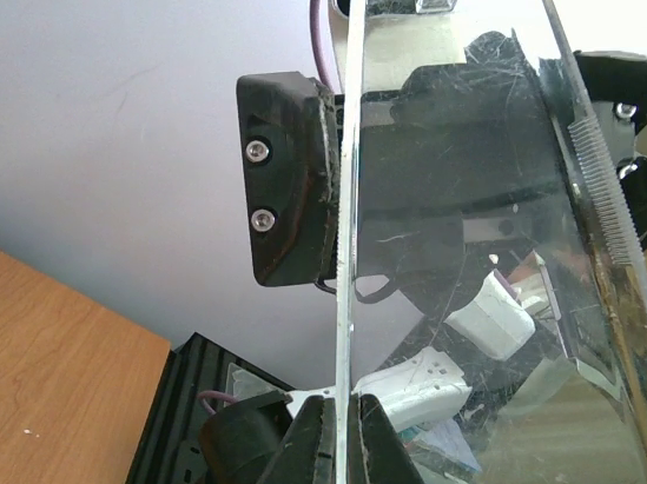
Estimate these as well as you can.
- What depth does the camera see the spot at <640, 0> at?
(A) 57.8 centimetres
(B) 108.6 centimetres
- (A) 57.8 centimetres
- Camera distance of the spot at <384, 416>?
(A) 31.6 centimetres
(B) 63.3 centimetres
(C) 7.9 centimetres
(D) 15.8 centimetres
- (C) 7.9 centimetres
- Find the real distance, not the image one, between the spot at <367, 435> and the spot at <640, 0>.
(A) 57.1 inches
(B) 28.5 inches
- (B) 28.5 inches
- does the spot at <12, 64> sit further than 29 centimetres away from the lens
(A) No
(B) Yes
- (B) Yes
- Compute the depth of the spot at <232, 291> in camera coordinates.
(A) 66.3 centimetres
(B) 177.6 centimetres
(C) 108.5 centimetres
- (A) 66.3 centimetres
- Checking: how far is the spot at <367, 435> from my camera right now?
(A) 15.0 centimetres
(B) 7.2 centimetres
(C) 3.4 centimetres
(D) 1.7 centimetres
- (B) 7.2 centimetres
